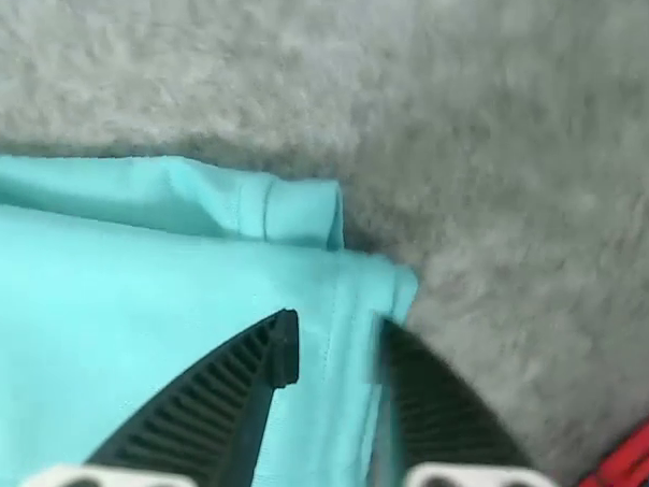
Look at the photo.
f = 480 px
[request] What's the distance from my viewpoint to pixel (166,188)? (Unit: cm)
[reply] approx. 14.8 centimeters
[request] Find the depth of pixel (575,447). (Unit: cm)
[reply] approx. 18.8 centimeters
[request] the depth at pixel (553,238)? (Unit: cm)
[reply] approx. 16.3 centimeters
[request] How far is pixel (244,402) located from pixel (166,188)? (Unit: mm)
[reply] approx. 77 millimeters
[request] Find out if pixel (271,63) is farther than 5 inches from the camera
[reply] yes
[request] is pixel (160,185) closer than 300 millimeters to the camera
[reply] yes
